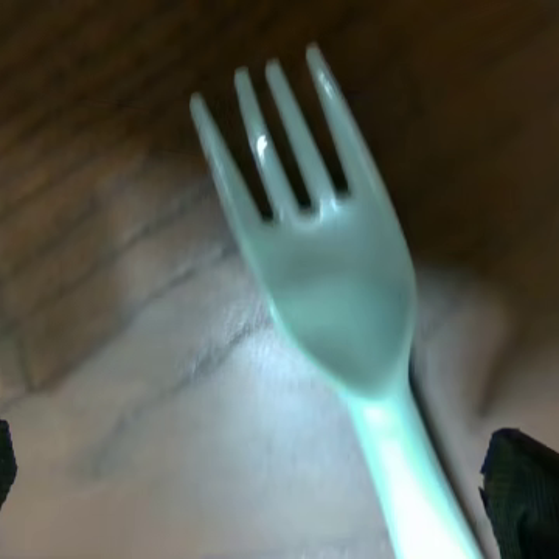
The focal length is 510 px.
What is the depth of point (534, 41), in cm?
7.0
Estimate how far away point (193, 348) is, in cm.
9.7
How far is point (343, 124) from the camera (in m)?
0.08
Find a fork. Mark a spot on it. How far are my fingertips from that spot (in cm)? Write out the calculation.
Where the fingertips would meet: pixel (242, 462), depth ≈ 9.5 cm
Fork: pixel (326, 255), depth ≈ 8.3 cm
Forward = object depth - fingertip depth = 8.3 - 9.5 = -1.2 cm
Right of the fingertips ≈ 1.4 cm
Down from the fingertips ≈ -3.8 cm
Distance = √(forward² + right² + down²) = √((-1.2)² + 1.4² + (-3.8)²) = 4.2 cm
